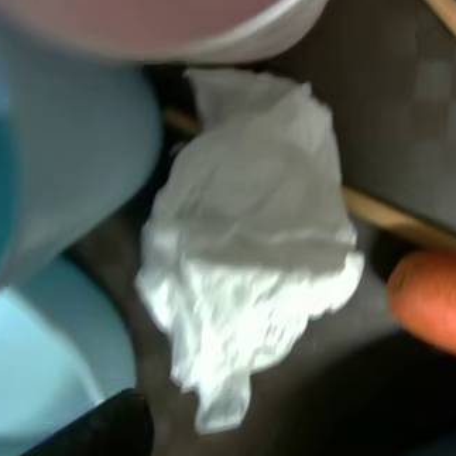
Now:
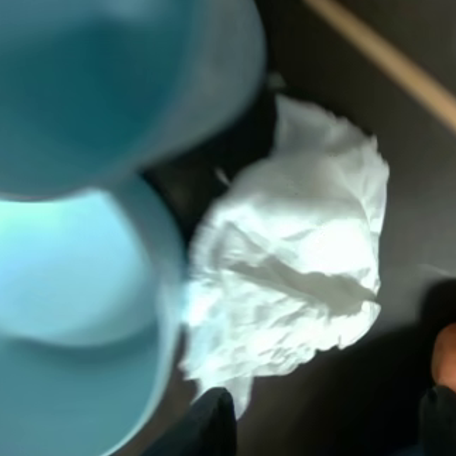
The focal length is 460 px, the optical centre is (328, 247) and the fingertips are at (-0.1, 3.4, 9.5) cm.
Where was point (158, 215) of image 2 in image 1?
[88, 298]
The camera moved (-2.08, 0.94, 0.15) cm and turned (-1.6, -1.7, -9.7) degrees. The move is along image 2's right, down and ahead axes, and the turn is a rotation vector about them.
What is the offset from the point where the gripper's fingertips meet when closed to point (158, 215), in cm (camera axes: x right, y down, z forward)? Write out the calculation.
Same point in image 1: (88, 298)
Lens distortion: small
Without the rotation = (88, 298) rotated by (1.6, 1.7, 9.7) degrees = (101, 245)
Disparity in x = 101 - 158 = -57 px
Pixels from centre = 101 - 328 = -227 px
Depth = (focal length * move right - pixels from centre * move ahead) / disparity = (460 * (-2.08) - (-227) * 0.15) / (-57) = (-956.8 - (-34.05)) / (-57) = -922.75 / (-57) = 16.2 cm
Right of the camera = (x - centre x) * depth / focal length = (158 - 328) * 16.2 / 460 = -6.0 cm
Down from the camera = (y - centre y) * depth / focal length = (215 - 247) * 16.2 / 460 = -1.1 cm
Offset = (right, down, depth) - fingertips = (-6.0, -1.1, 16.2) - (-0.1, 3.4, 9.5) = (-5.9, -4.5, 6.7) cm
Is that point where the fingertips would close? no
